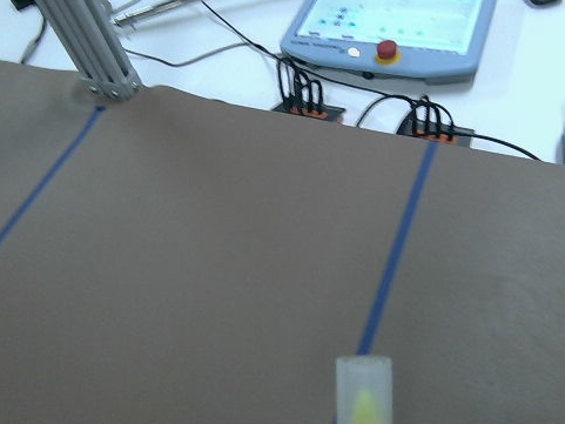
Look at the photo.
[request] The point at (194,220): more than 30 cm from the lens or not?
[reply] Yes
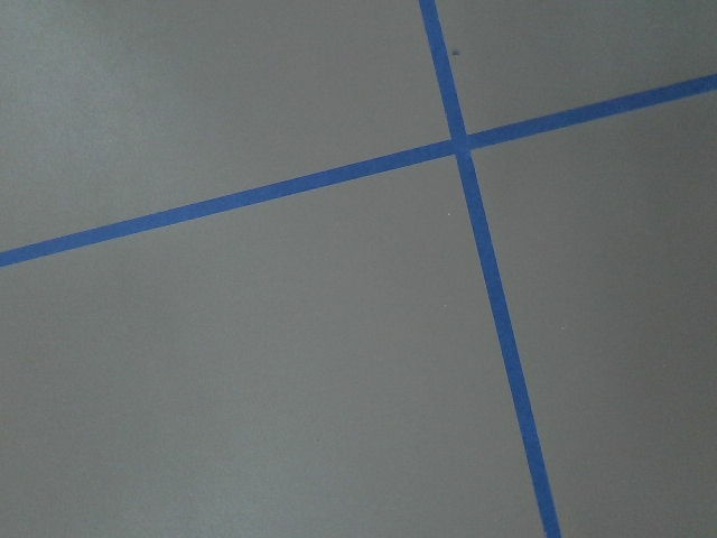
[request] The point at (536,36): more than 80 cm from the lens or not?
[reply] No
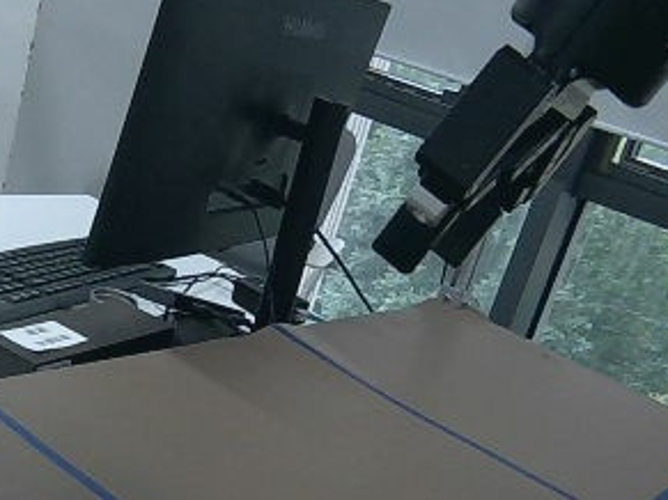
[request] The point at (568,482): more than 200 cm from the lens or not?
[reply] No
